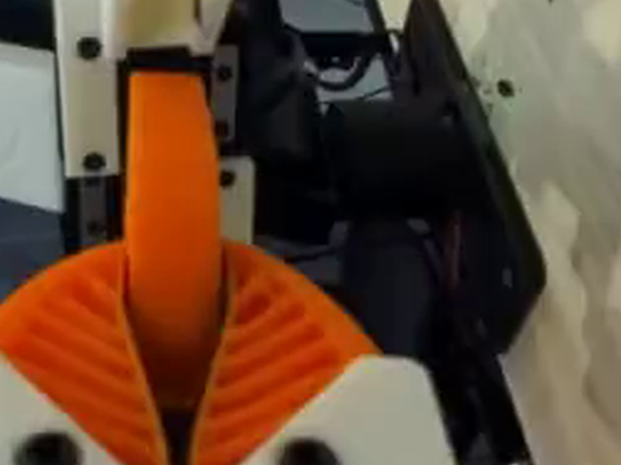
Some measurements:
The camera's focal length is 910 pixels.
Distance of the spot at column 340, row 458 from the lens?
The camera is separated from the spot at column 340, row 458 by 14 centimetres.

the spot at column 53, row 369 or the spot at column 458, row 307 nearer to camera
Of the spot at column 53, row 369 and the spot at column 458, row 307, nearest the camera position is the spot at column 53, row 369.

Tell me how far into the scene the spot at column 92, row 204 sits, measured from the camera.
The spot at column 92, row 204 has a depth from the camera of 31 centimetres.

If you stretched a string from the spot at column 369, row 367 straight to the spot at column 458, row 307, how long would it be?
The actual distance between the spot at column 369, row 367 and the spot at column 458, row 307 is close to 32 centimetres.

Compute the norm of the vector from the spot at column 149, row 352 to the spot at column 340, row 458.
The spot at column 340, row 458 lies at a distance from the spot at column 149, row 352 of about 5 centimetres.

